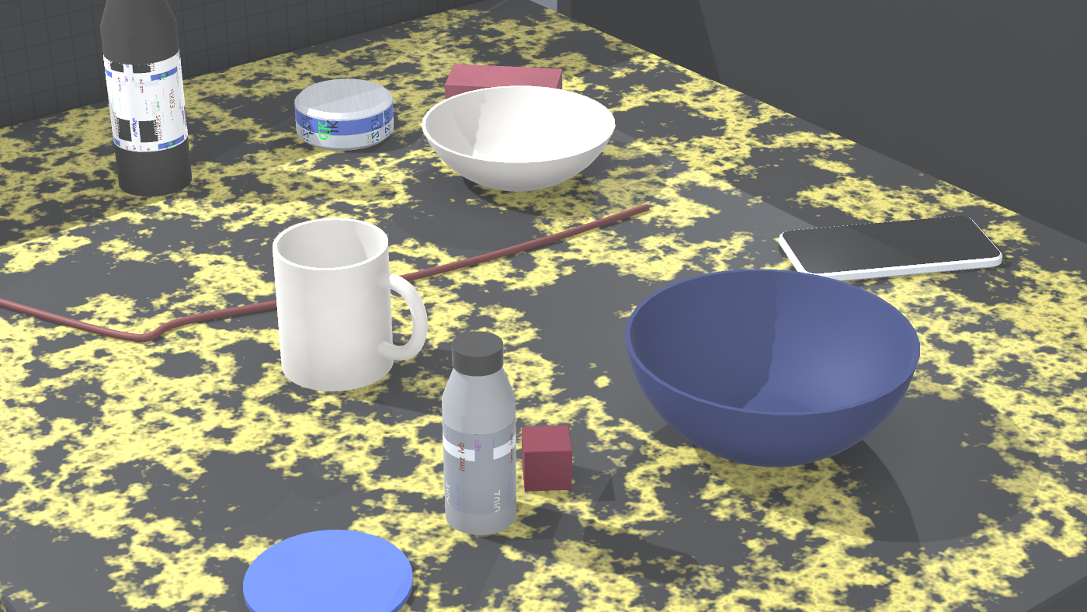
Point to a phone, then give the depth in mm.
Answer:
[890, 248], 1458 mm

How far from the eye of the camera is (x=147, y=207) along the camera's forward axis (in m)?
1.54

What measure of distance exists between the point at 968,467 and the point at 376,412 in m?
0.39

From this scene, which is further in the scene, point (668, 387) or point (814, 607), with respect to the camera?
point (668, 387)

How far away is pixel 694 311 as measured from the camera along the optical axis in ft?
4.22

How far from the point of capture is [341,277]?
1251 millimetres

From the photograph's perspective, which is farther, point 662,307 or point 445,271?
point 445,271

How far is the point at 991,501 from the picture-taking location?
117.7 centimetres

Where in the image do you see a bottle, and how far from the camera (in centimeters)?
(479, 437), 111.2 centimeters

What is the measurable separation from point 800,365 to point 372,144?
51.0cm

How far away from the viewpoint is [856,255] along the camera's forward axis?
1.45 metres

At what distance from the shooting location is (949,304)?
55.04 inches

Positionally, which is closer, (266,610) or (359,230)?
(266,610)

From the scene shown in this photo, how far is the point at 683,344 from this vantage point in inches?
50.43

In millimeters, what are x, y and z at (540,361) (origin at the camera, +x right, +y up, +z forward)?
(-2, -39, 1326)

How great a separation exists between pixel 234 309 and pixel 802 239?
436 mm

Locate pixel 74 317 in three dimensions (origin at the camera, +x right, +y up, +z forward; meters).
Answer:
(-0.340, -0.008, 1.381)

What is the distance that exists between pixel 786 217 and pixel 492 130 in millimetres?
275

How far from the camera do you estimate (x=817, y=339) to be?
128.8cm
